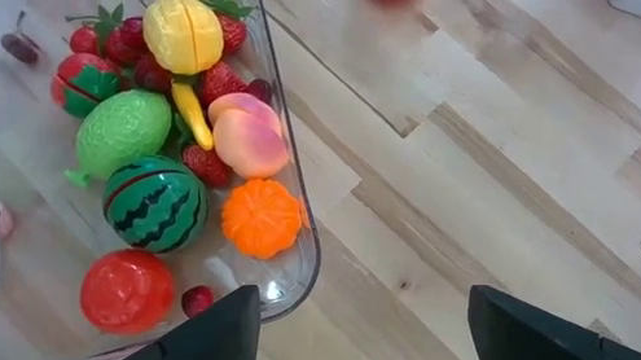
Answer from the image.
- Which of the green striped melon ball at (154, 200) or the yellow fruit at (180, 25) survives longer if the picture is cropped upward from its bottom?
[a] the green striped melon ball [b] the yellow fruit
- [b] the yellow fruit
- Relative to the green striped melon ball, is the camera's pointing error a rightward one?
[a] yes [b] no
- [a] yes
- Slicing the image top to bottom at a point between the round red fruit at (83, 39) and the peach-pink fruit at (250, 146), would the round red fruit at (83, 39) be in the right or left half?
[a] left [b] right
- [a] left
- Suppose the lens faces south horizontally: is the yellow fruit at (180, 25) more to the east or west of the image centre?
[a] west [b] east
- [b] east
- The round red fruit at (83, 39) is not as close as the yellow fruit at (180, 25) to which side edge of the photo, right or left?
[a] right [b] left
- [a] right
- Suppose the image is rotated 180 degrees. Which of the round red fruit at (83, 39) or the green striped melon ball would end up nearer the bottom edge?
[a] the green striped melon ball [b] the round red fruit
- [b] the round red fruit
